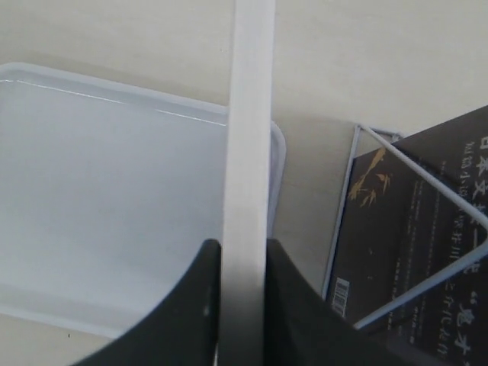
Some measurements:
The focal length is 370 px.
closer to gripper tips (the tray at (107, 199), the book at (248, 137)): The book
